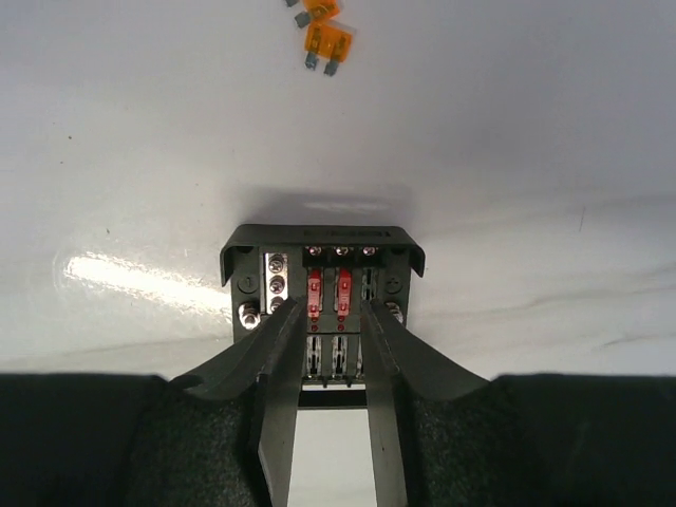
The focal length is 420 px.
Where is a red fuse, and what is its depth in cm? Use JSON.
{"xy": [315, 275], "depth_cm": 18.8}
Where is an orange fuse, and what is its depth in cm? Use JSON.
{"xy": [327, 41], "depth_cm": 17.7}
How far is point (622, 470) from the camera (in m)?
0.029
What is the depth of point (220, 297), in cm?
21.6
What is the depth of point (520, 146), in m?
0.202
